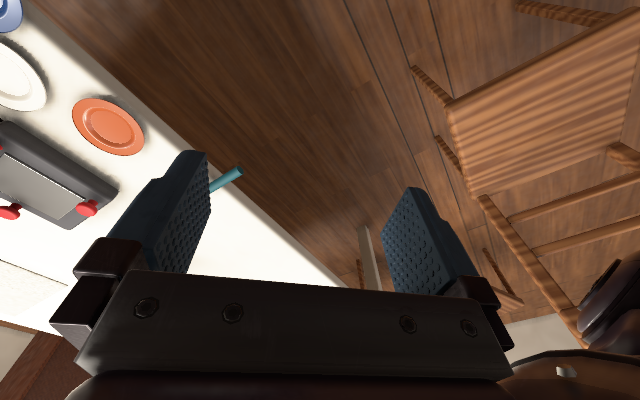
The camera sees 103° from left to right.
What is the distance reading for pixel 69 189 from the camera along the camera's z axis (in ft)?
1.484

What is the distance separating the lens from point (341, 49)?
39.94 inches

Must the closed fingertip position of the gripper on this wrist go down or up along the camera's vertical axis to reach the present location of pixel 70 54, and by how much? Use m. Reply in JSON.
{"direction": "up", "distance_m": 0.200}

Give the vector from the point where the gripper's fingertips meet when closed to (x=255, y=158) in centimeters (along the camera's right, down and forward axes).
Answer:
(-33.2, -21.8, 121.0)

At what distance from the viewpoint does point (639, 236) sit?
191.6 centimetres

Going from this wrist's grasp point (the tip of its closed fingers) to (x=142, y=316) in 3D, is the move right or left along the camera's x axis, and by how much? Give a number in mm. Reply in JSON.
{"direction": "left", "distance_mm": 30}

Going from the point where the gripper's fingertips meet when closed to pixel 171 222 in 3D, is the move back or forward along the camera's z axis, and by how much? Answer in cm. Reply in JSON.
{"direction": "back", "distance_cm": 4.9}

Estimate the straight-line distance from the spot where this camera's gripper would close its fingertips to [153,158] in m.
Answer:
0.446

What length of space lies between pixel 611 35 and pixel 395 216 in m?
0.916

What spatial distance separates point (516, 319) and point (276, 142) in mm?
3364

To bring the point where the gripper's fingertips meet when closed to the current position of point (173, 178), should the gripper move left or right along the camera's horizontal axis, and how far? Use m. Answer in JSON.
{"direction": "left", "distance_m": 0.047}

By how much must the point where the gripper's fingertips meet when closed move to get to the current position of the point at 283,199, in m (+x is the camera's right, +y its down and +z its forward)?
(-0.214, -0.003, 1.412)

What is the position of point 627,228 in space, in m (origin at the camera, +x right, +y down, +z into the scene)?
(0.818, 0.076, 0.679)

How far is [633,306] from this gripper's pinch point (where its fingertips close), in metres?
0.253

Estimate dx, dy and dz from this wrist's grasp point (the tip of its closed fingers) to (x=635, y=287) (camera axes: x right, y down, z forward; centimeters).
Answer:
(23.8, 6.5, 5.6)

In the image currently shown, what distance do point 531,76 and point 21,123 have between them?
3.576ft

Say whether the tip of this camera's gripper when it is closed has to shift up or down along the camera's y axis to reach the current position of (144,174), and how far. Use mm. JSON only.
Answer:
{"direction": "up", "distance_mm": 48}

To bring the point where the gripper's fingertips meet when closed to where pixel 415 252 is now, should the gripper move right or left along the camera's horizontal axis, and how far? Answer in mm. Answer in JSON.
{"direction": "right", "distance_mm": 49}

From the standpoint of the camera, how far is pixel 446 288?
0.093 m

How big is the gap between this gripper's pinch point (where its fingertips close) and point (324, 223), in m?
1.578
